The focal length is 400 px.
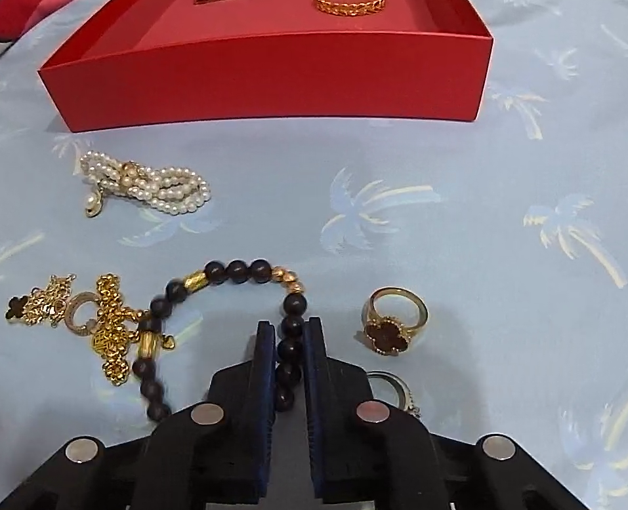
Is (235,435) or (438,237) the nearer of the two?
(235,435)

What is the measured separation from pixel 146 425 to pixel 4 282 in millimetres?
104

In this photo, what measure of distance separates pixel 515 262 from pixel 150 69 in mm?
189

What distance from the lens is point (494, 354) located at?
0.123 m

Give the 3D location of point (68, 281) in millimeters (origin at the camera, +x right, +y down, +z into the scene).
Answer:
(-102, 12, 148)

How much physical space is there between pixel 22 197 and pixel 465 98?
9.52 inches

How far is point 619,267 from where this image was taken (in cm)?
13.6

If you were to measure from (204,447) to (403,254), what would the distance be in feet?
0.332

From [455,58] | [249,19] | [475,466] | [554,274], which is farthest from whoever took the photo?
[249,19]

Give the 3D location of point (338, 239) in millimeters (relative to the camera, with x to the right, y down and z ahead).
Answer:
(9, -6, 154)

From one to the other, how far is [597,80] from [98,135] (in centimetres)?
33.0

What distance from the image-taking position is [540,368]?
11.7cm

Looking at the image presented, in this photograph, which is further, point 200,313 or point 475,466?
point 200,313

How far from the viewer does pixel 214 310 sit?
0.454ft

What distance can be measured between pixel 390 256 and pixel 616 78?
238 millimetres

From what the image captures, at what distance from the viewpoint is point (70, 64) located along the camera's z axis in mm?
171

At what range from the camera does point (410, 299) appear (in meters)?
0.137

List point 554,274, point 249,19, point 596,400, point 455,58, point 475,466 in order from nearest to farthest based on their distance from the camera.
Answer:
point 475,466 → point 596,400 → point 554,274 → point 455,58 → point 249,19

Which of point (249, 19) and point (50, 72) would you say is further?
point (249, 19)

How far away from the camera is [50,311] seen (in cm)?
13.9

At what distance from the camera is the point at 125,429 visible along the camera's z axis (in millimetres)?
113

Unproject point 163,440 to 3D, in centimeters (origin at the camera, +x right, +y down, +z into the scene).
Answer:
(-2.9, 3.7, 7.0)

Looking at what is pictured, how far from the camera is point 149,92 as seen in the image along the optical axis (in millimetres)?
189
